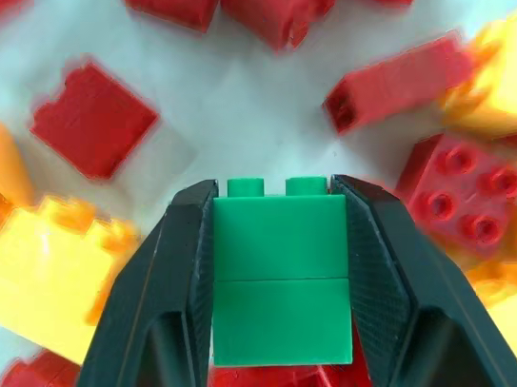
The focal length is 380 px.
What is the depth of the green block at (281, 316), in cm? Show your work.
Actual size ≈ 1.9 cm
Edges: (281, 281), (283, 365)
Size in the image = √((283 − 281)² + (365 − 281)²) = 84 px
Depth = focal length × actual size ÷ size in the image = 380 × 1.9 ÷ 84 = 8.6 cm
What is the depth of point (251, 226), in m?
0.089
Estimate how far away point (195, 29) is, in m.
0.138
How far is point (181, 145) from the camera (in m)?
0.136
